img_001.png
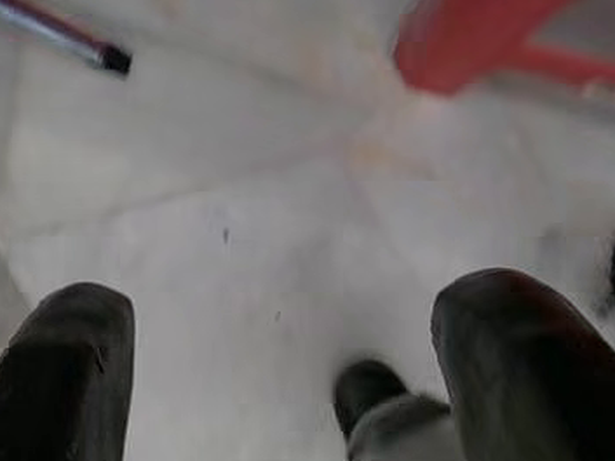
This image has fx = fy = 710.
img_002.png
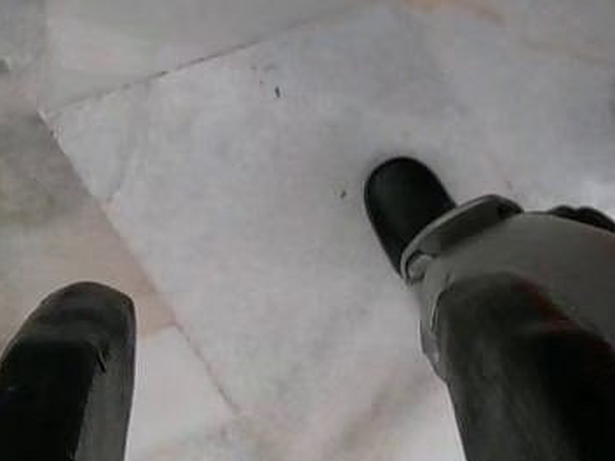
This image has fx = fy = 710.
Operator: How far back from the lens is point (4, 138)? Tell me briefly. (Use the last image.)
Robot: 624 mm or so.
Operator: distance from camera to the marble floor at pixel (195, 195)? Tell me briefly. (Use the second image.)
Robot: About 632 mm.
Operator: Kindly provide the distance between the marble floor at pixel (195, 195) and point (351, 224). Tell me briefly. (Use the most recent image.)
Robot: I'd say 141 mm.
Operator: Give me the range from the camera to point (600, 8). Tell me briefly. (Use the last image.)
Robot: Its depth is about 609 mm.
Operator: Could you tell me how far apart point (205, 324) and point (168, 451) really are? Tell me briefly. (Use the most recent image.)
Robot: About 134 mm apart.
